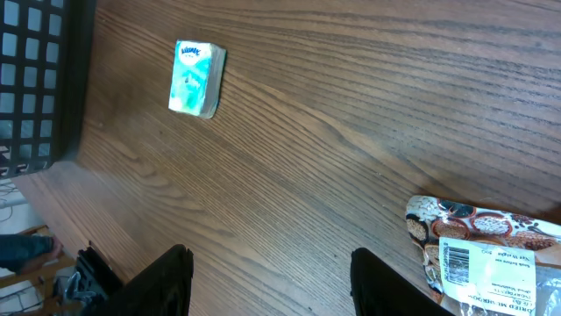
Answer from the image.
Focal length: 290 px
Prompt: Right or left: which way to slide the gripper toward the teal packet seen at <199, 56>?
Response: left

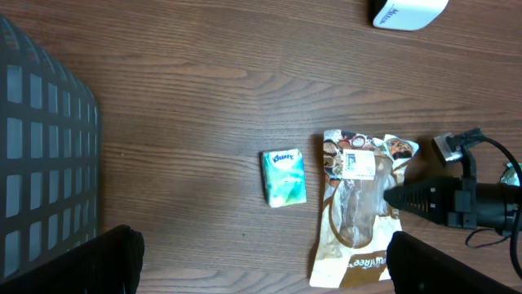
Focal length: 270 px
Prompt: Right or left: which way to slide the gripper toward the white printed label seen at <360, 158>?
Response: right

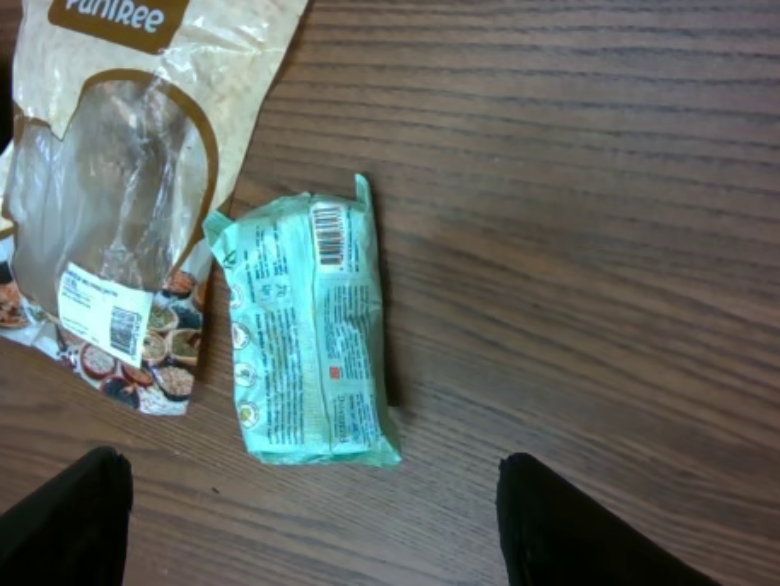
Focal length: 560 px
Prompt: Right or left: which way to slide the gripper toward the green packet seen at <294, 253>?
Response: left

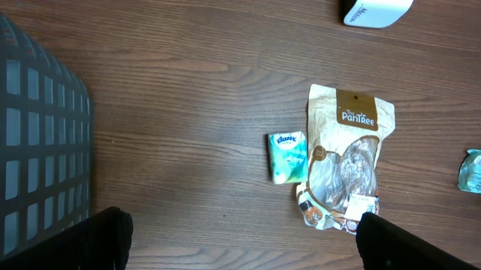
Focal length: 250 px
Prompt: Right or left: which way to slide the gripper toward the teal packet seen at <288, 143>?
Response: right

